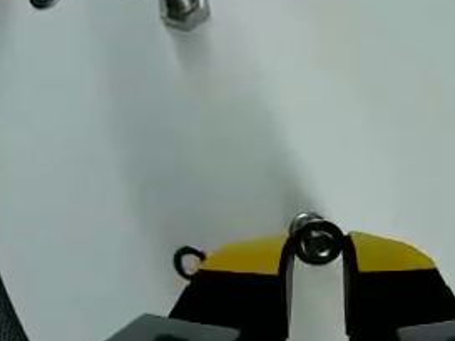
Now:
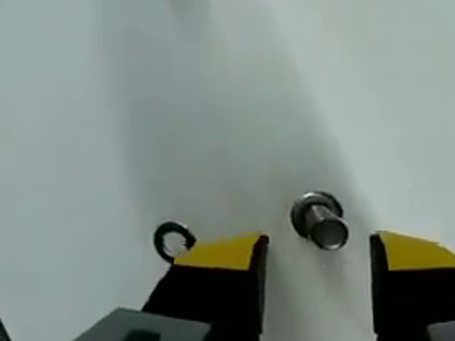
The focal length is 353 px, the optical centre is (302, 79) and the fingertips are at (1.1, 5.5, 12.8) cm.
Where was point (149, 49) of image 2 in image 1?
[162, 98]
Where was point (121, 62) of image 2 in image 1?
[136, 109]
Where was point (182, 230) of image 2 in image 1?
[197, 252]
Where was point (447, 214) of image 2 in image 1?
[423, 230]
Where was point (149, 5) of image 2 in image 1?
[158, 57]
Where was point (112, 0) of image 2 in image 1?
[126, 52]
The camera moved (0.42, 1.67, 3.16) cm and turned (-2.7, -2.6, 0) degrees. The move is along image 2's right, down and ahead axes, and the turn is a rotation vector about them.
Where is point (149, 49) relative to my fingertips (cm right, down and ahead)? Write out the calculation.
In image 1: (162, 98)
Lens distortion: too large to triangulate
Depth ≈ 16.0 cm
Right of the camera ≈ -7.4 cm
Down from the camera ≈ -1.5 cm
Offset = (right, down, depth) − fingertips = (-7.4, -1.5, 16.0) − (1.1, 5.5, 12.8) = (-8.5, -7.0, 3.2) cm
If I closed now, would that point be between the fingertips? no
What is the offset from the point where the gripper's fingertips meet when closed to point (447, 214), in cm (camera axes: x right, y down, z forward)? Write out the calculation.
In image 1: (423, 230)
Lens distortion: too large to triangulate
Depth ≈ 14.0 cm
Right of the camera ≈ 6.5 cm
Down from the camera ≈ 6.1 cm
Offset = (right, down, depth) − fingertips = (6.5, 6.1, 14.0) − (1.1, 5.5, 12.8) = (5.4, 0.6, 1.2) cm
If I closed now, would that point be between the fingertips? no
